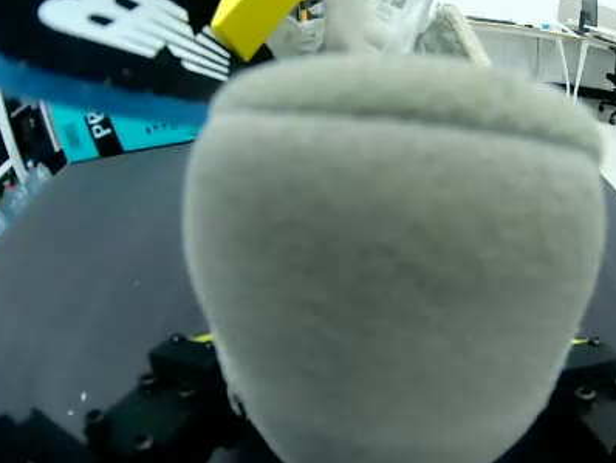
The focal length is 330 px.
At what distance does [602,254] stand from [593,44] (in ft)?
10.285

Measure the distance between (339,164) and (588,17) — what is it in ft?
10.960

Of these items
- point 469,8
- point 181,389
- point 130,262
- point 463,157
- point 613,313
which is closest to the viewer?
point 463,157

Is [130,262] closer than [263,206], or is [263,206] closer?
[263,206]

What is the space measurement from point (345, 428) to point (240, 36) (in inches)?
3.94

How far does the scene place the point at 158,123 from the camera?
13.73 inches

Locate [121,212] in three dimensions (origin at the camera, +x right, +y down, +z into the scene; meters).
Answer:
(-0.173, -0.013, 0.263)

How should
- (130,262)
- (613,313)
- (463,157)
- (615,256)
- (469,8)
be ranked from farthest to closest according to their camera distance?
(469,8) > (130,262) > (615,256) > (613,313) > (463,157)

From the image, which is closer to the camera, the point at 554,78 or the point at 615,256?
the point at 615,256

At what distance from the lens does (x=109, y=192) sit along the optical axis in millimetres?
304

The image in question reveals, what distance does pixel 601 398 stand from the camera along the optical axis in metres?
0.043

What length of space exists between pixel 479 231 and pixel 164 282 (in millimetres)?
189

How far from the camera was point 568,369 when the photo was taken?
2.03 inches

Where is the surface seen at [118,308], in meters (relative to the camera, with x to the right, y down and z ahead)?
(-0.120, 0.048, 0.174)

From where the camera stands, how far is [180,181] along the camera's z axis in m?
0.285

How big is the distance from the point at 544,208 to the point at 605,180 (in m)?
0.265

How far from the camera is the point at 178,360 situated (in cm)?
7.2

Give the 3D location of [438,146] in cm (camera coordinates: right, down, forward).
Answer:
(1.6, -1.1, 3.7)

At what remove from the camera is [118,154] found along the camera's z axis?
1.282ft

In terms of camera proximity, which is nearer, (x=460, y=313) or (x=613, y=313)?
(x=460, y=313)

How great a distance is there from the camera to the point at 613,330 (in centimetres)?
9.9

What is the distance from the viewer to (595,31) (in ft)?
5.474

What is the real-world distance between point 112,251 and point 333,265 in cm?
23.8
